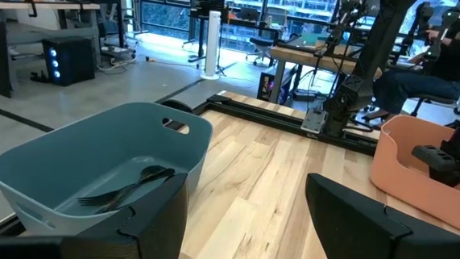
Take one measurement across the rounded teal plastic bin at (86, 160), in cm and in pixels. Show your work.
Physical size: about 28.1 cm
Edges: (10, 202), (211, 127)
Apparent size = sqrt((211 - 10)^2 + (202 - 127)^2) = 215 px
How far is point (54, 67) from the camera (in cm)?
279.6
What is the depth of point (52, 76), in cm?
285.4
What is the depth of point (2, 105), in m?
2.336
